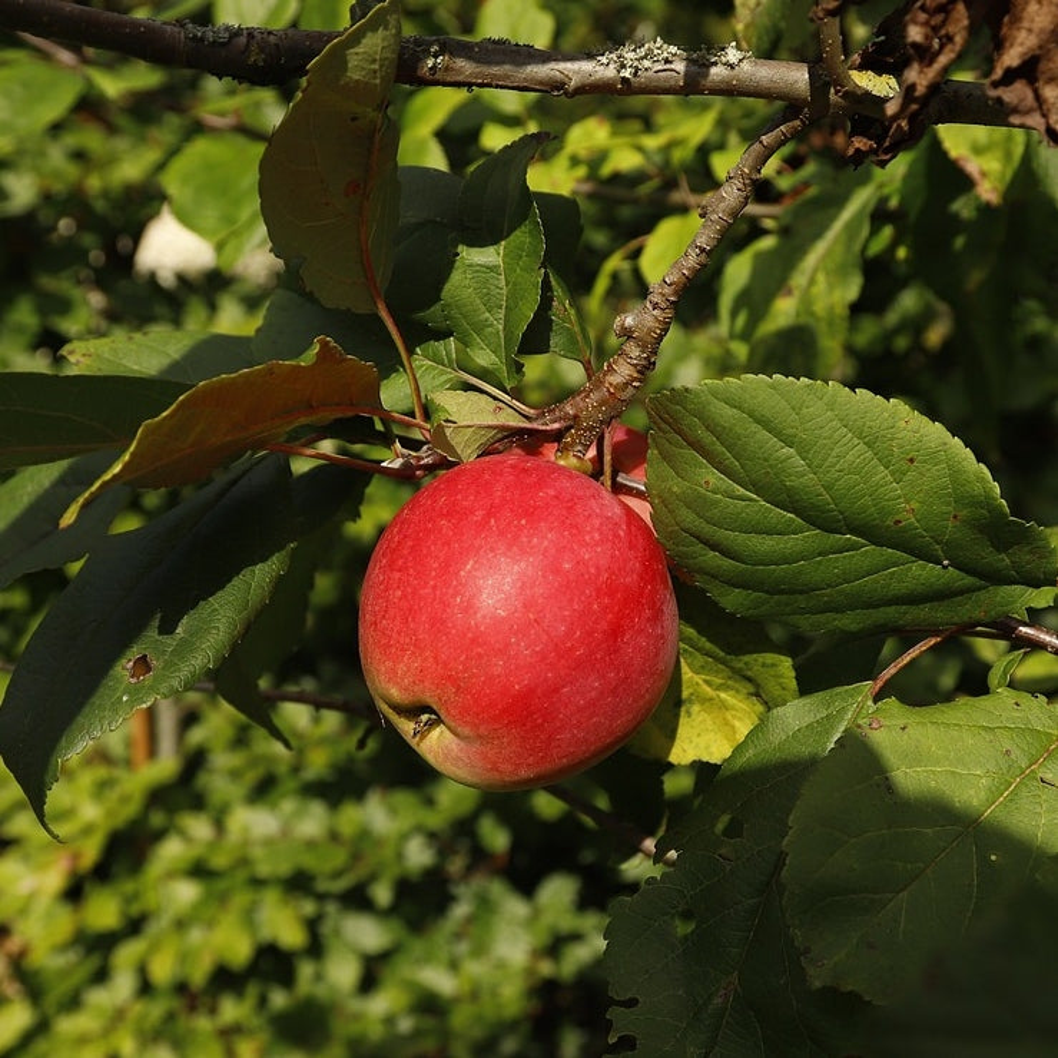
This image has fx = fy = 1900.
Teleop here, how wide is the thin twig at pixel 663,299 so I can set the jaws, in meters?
0.007 meters
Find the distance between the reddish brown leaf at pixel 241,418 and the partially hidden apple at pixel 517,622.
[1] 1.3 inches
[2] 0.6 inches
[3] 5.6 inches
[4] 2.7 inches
4
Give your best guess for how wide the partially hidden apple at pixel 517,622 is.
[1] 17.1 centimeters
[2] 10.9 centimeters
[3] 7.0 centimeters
3
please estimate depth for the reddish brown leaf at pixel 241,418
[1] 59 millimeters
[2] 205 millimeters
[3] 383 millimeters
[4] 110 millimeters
3
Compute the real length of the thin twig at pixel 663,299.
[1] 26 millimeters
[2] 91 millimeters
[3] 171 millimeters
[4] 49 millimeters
2
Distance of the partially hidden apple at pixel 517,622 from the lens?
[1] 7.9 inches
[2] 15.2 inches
2
